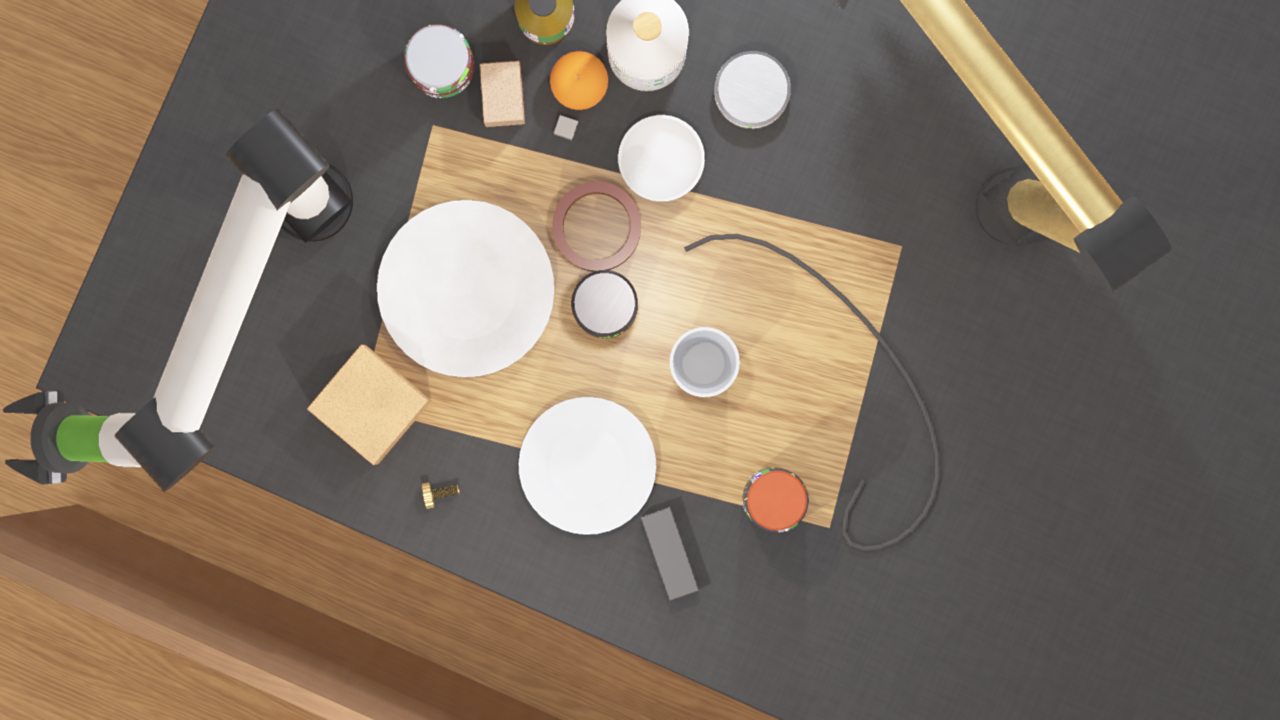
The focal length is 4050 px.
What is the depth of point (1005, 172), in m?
4.538
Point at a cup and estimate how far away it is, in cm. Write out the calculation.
Pixel: (704, 362)
Endpoints: (704, 327), (704, 396)
Span in pixels = 396 - 327 = 69 px
Actual span ≈ 7.7 cm
Distance from the camera = focal length * actual span / span in pixels = 4050 * 7.7 / 69 = 452.0 cm
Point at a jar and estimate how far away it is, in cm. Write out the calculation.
Pixel: (775, 499)
Endpoints: (742, 499), (808, 499)
Span in pixels = 808 - 742 = 66 px
Actual span ≈ 7.2 cm
Distance from the camera = focal length * actual span / span in pixels = 4050 * 7.2 / 66 = 441.8 cm
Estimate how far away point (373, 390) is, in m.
4.482
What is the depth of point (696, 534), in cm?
456.7
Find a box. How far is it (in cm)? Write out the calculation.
Pixel: (369, 404)
Endpoints: (335, 376), (403, 433)
Span in pixels = sqrt((403 - 335)^2 + (433 - 376)^2) = 89 px
Actual span ≈ 9.8 cm
Distance from the camera = focal length * actual span / span in pixels = 4050 * 9.8 / 89 = 446.0 cm
